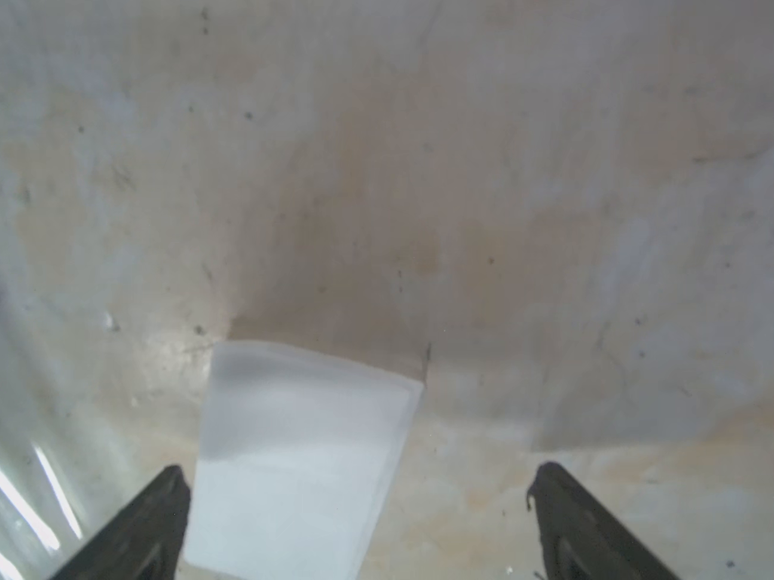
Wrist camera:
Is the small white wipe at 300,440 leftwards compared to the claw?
Yes
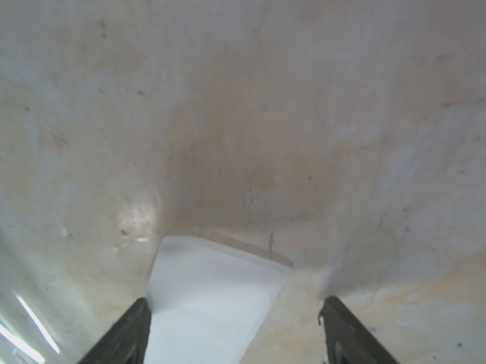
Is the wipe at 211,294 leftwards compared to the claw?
Yes
